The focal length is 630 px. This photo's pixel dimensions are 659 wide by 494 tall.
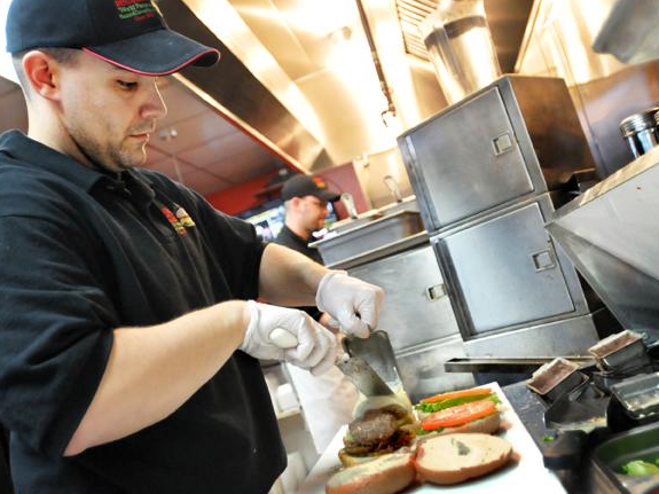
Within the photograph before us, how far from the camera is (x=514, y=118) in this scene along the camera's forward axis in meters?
2.48

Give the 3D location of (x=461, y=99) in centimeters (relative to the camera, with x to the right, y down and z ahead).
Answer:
(58, -65, 277)

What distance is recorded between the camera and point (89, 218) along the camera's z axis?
113 cm

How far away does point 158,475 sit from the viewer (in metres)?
1.08

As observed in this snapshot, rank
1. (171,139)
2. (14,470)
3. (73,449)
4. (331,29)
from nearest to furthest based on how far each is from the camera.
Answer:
(73,449) → (14,470) → (331,29) → (171,139)

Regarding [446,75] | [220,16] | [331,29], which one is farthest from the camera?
[331,29]

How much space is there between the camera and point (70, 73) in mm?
1202

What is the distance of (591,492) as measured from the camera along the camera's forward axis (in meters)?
0.80

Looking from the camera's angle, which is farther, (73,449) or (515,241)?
(515,241)

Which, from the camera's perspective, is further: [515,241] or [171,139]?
[171,139]

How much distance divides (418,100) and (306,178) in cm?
102

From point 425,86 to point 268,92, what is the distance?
1560mm

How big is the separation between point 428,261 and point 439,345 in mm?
447

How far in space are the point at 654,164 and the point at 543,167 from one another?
1.63 meters

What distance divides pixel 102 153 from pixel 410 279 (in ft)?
7.27

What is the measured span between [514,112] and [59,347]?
2051 mm

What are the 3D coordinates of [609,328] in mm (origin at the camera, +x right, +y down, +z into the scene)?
(1091, 317, 2468)

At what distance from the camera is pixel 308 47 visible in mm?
3942

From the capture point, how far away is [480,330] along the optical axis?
2897 millimetres

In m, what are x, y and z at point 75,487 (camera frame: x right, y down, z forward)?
(-0.41, 0.39, 1.03)

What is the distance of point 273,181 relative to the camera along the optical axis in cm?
918

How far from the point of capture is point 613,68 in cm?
240

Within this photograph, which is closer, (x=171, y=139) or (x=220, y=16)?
(x=220, y=16)
